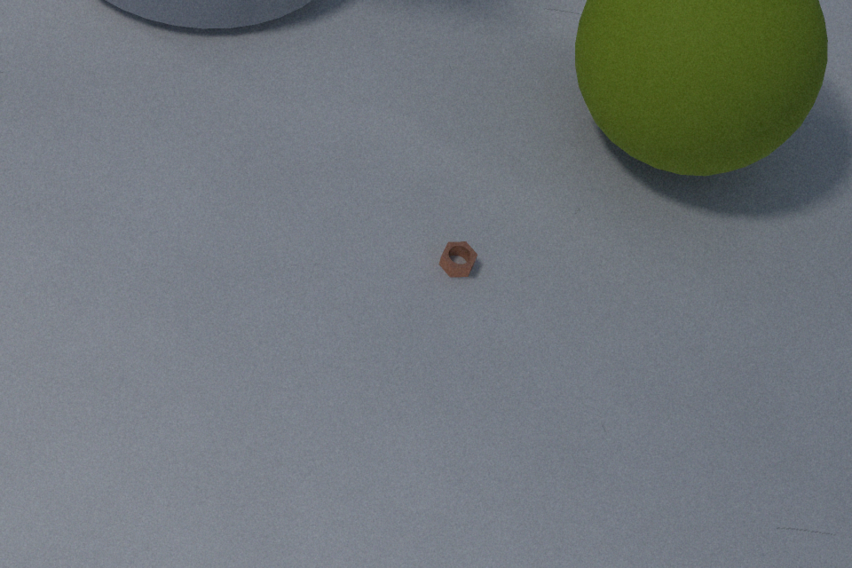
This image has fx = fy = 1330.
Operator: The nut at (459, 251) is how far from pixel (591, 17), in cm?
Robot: 8.2
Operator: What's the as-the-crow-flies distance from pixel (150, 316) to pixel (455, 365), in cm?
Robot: 8.7
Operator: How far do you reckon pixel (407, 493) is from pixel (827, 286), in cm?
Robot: 15.7
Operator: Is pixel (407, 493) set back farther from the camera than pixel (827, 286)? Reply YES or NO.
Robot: NO
